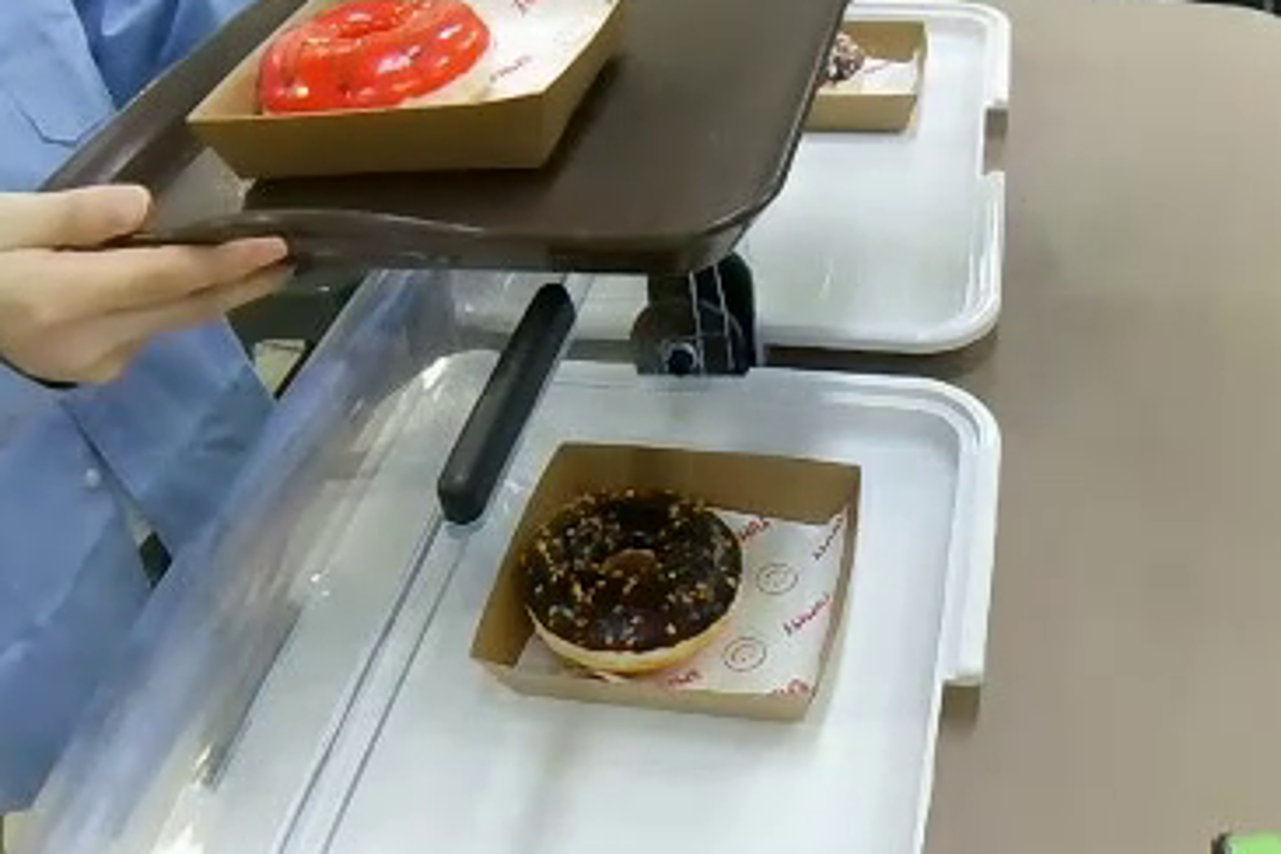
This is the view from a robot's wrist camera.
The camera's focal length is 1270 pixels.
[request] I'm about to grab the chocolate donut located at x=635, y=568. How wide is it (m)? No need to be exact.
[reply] 0.09 meters.
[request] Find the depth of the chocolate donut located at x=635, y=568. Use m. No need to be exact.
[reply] 0.54 meters.
